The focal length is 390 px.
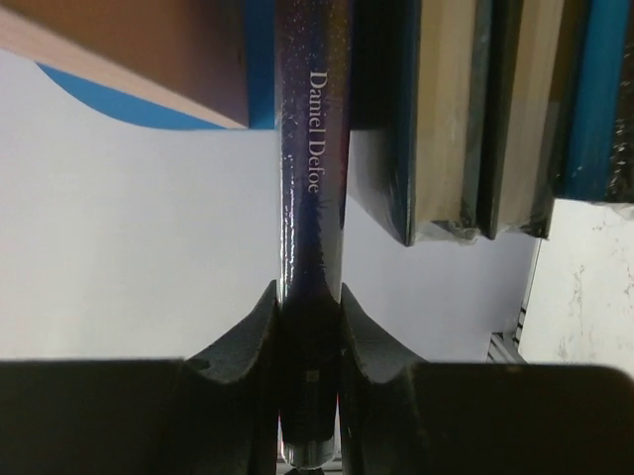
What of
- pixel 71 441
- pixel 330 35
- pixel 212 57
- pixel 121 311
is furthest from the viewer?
pixel 121 311

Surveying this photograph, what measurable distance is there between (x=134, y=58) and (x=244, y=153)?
19.72 inches

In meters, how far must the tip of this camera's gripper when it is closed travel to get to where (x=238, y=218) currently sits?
0.479

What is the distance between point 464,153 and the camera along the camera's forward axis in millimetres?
97

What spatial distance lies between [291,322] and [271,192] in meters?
0.503

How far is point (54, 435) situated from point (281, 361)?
0.256 ft

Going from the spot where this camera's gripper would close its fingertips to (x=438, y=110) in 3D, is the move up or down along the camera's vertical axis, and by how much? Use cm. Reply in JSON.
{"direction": "up", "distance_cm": 5.2}

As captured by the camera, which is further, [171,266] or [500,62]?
[171,266]

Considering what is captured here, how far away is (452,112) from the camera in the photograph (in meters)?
0.095

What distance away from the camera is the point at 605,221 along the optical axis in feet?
1.498

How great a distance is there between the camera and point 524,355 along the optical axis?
62.7cm

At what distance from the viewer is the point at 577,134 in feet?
0.297

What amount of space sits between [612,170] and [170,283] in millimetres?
644

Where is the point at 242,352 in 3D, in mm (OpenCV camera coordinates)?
(-16, 25, 84)

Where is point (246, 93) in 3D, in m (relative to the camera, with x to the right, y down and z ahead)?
(-0.040, -0.083, 0.222)

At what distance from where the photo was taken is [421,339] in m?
0.713

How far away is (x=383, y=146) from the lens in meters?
0.116

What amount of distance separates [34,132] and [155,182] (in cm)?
17.7

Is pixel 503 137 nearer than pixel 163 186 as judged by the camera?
Yes

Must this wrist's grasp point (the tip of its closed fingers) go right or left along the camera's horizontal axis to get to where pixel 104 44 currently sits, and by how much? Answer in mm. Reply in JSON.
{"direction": "left", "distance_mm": 39}

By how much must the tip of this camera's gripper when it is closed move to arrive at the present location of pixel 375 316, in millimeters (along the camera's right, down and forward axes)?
(110, 117, 539)

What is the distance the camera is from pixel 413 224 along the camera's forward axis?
10.0 cm

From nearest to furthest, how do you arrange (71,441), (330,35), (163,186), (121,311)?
(71,441) < (330,35) < (163,186) < (121,311)

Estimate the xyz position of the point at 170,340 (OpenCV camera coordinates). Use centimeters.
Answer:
(-25.6, 18.2, 68.4)

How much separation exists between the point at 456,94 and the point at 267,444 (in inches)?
3.57

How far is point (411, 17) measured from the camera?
0.296 ft
